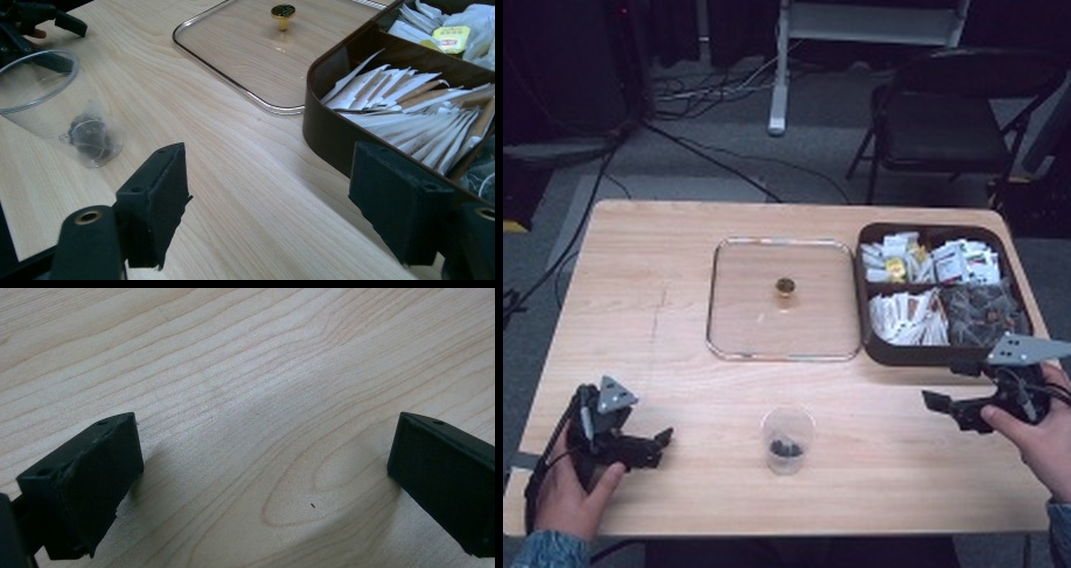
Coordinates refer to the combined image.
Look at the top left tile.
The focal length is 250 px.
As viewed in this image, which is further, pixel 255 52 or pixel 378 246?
pixel 255 52

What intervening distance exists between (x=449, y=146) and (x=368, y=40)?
12.8cm

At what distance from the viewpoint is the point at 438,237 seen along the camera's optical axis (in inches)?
2.69

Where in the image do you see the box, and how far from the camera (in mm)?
[340,116], 177 mm

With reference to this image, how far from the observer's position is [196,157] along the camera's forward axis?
9.58 inches

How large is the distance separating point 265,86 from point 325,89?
0.083 metres

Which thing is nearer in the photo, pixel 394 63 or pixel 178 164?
pixel 178 164

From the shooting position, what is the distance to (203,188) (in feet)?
0.734

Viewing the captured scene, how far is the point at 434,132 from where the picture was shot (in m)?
0.172

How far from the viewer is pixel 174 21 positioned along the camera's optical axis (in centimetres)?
40.2

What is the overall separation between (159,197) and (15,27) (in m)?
0.418

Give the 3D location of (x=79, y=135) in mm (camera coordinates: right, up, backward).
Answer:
(-151, 5, -228)

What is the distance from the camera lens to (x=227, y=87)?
0.298 metres

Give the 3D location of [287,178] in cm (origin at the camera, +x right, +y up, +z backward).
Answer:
(3.6, -3.3, -22.1)

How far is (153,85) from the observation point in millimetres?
315

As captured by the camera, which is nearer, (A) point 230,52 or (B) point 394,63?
(B) point 394,63

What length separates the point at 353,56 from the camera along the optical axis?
0.781ft

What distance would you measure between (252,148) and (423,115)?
13.9 centimetres
